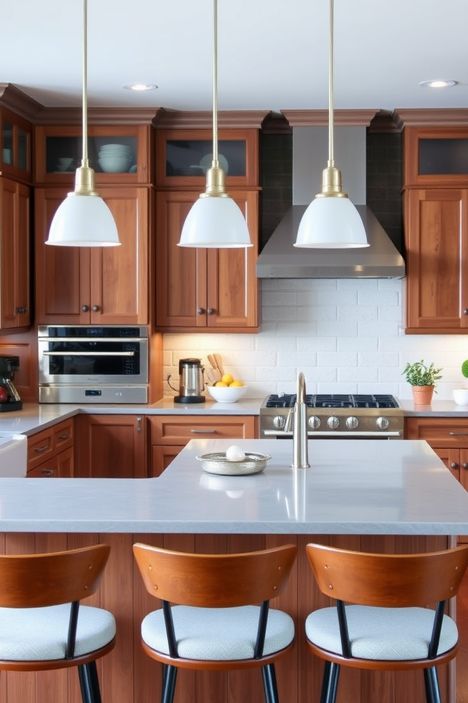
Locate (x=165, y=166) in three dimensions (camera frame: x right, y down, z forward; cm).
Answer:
(-43, -115, 592)

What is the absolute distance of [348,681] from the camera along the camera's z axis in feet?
9.53

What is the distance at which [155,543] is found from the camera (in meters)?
2.91

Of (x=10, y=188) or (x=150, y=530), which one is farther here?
(x=10, y=188)

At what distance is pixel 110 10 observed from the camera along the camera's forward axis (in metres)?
3.87

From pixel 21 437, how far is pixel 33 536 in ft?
5.59

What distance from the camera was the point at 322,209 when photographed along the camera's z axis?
2900 millimetres

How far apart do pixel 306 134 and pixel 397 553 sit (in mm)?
3518

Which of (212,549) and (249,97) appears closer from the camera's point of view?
(212,549)

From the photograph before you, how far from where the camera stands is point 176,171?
5.92 m

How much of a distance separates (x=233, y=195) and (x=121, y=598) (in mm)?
3442

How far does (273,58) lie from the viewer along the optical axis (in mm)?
4614

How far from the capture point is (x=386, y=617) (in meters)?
2.62

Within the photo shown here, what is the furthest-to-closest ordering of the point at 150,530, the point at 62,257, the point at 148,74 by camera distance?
the point at 62,257
the point at 148,74
the point at 150,530

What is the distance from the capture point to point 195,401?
19.3 ft

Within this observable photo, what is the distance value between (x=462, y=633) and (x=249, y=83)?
2.98 meters

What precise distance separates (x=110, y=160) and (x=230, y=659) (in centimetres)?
394

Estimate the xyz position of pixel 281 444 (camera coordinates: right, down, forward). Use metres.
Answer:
(0.20, 0.38, 3.86)

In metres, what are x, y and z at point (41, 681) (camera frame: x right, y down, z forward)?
(-0.60, 1.02, 2.90)

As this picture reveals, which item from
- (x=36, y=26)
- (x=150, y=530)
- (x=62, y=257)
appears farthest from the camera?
(x=62, y=257)

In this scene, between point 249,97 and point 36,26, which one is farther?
point 249,97

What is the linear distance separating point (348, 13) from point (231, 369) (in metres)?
2.85

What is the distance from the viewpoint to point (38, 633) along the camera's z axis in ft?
8.13
